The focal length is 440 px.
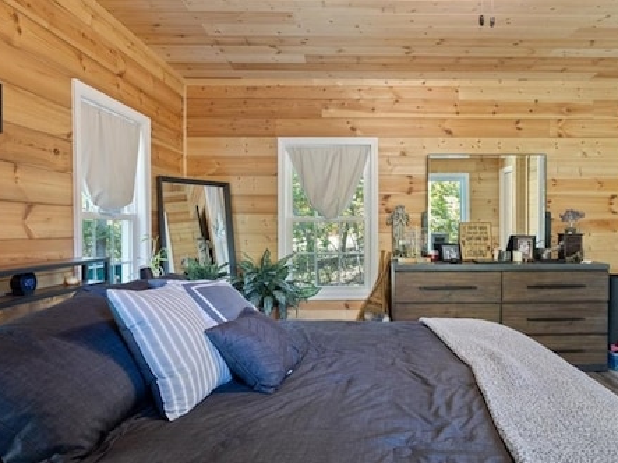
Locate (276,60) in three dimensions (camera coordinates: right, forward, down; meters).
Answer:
(-0.24, 3.54, -1.34)

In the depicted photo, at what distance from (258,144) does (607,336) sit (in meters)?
3.34

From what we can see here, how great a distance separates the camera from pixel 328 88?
391cm

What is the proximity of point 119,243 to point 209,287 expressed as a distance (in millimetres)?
1541

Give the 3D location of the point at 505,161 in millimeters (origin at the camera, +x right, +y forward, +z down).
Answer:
(1770, 3750, -632)

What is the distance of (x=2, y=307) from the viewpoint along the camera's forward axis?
1655mm

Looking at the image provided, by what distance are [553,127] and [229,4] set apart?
2853mm

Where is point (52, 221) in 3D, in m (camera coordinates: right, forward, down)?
(-1.24, 2.31, -0.05)

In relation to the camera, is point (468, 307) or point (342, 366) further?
point (468, 307)

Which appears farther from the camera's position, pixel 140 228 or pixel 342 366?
pixel 140 228

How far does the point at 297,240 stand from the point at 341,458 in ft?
10.3

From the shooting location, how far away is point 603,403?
3.64 feet

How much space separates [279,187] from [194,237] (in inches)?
33.9

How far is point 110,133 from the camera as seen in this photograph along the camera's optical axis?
9.39 feet

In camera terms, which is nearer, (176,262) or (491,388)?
(491,388)

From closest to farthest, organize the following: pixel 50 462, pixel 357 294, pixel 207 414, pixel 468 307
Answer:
pixel 50 462, pixel 207 414, pixel 468 307, pixel 357 294

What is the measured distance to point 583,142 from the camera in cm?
368

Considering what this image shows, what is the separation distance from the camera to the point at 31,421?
0.99 metres

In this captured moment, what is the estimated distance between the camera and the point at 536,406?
43.6 inches

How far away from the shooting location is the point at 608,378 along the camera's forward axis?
302cm

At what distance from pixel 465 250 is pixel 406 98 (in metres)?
1.44

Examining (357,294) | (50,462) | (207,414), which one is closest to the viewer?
(50,462)

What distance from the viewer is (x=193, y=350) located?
134cm
